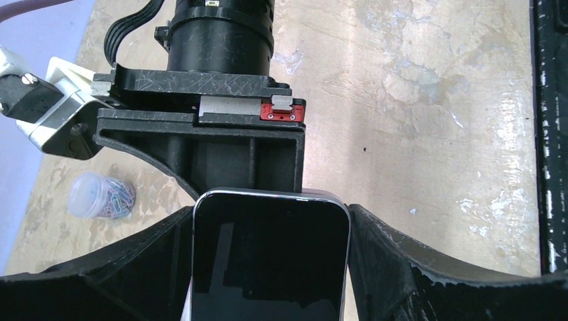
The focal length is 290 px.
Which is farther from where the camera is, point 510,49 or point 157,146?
point 510,49

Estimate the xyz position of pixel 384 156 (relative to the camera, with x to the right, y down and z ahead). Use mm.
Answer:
(99, -7, 296)

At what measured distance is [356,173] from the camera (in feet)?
0.989

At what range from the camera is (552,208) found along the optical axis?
0.235m

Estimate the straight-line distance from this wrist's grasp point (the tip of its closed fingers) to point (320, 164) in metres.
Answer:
0.177

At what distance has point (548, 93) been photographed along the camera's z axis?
255 mm

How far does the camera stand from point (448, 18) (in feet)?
1.012

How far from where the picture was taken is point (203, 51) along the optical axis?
140 mm

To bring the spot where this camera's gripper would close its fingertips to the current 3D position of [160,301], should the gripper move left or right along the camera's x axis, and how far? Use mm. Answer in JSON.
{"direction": "left", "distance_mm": 36}

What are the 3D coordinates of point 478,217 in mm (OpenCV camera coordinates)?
(169, 48, 254)

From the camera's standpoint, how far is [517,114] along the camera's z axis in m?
0.263

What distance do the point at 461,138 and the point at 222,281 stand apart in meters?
0.257

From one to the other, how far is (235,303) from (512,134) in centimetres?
28.0

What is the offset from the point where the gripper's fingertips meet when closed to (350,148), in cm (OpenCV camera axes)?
(7.5, -4.1, 16.2)

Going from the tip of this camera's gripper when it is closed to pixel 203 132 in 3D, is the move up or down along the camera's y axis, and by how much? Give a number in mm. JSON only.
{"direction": "up", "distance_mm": 39}

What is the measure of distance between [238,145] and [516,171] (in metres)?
0.253

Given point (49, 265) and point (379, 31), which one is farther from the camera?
point (49, 265)

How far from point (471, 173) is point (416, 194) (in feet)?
0.172

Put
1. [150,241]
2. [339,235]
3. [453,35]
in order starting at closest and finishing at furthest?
[150,241] < [339,235] < [453,35]

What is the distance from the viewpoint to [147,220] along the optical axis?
1.260ft

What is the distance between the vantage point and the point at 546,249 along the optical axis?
0.231 m

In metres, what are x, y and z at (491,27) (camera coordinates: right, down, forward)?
(0.208, -0.139, 0.290)

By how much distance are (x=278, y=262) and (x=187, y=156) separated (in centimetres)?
6.6

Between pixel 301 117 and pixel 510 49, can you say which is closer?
pixel 301 117

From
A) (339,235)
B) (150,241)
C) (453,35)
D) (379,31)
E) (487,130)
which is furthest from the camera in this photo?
(379,31)

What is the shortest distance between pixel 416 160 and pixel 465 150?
1.72 inches

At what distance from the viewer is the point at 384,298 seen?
9.0cm
